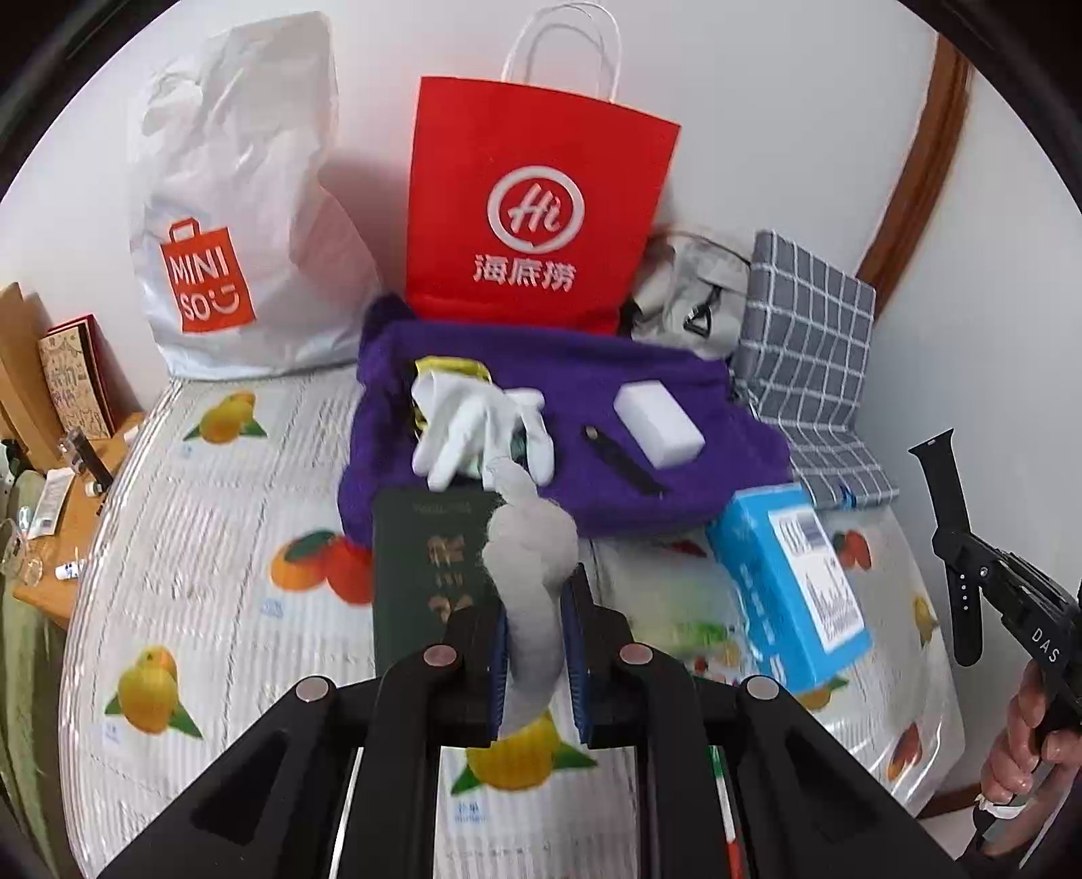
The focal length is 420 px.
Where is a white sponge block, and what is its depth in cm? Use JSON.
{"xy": [660, 423], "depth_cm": 34.8}
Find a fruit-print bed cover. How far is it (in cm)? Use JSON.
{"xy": [203, 541], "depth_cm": 23.0}
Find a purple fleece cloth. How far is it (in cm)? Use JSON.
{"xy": [569, 379], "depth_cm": 41.0}
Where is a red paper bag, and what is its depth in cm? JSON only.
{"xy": [542, 210], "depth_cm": 31.7}
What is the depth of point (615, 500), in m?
0.287
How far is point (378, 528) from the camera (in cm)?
21.1
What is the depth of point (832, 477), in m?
0.379
